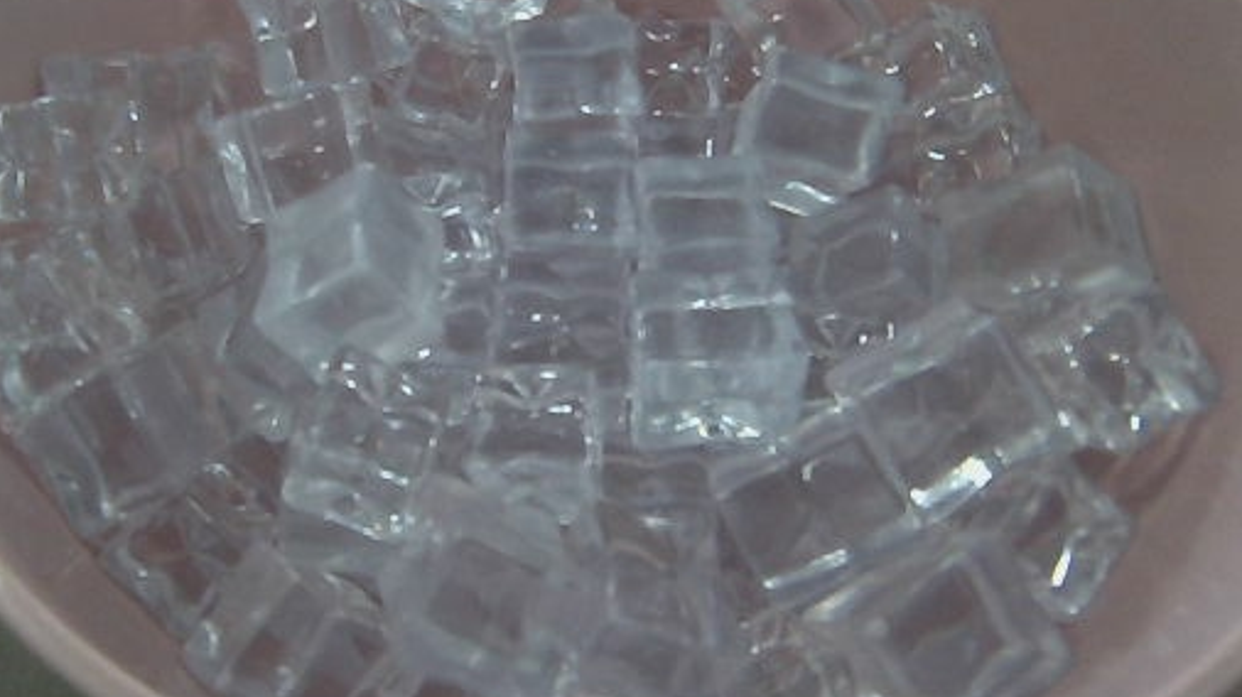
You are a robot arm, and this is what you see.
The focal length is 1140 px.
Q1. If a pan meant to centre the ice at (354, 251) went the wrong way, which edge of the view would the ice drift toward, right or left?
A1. left

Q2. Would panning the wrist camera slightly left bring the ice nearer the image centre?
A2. yes

